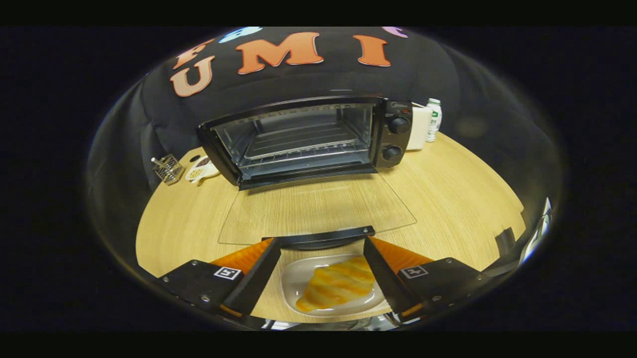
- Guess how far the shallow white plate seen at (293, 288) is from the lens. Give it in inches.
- 7.2 inches
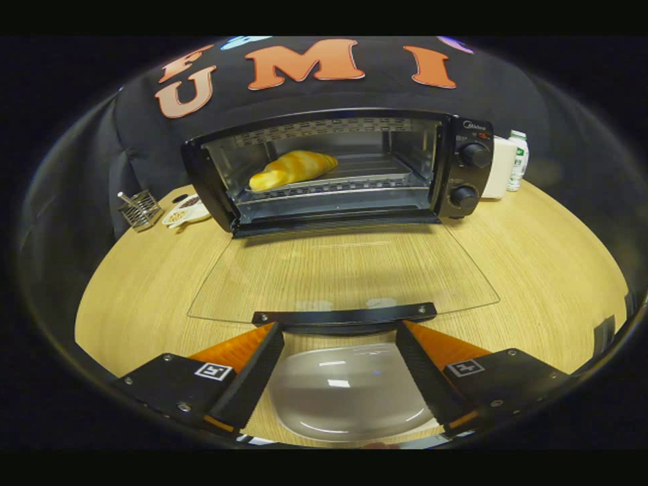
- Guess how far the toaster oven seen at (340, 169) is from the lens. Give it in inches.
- 15.4 inches
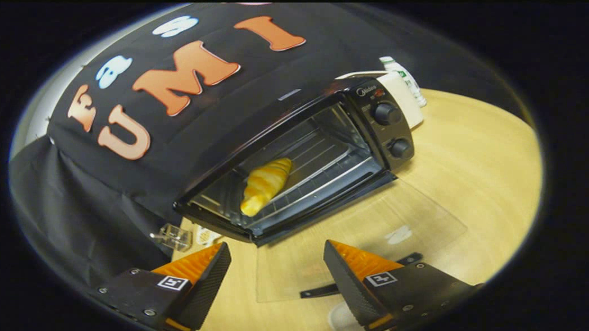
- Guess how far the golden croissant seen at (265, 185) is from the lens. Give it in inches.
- 12.5 inches
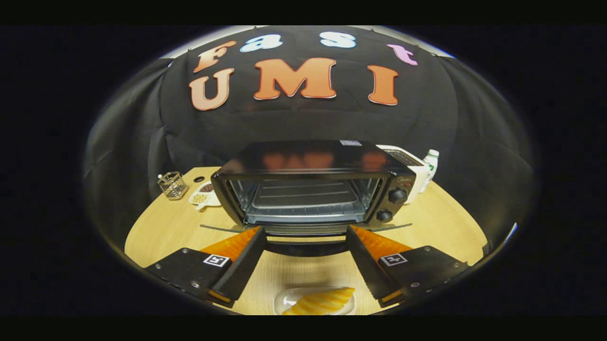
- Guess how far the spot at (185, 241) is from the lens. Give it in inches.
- 11.1 inches
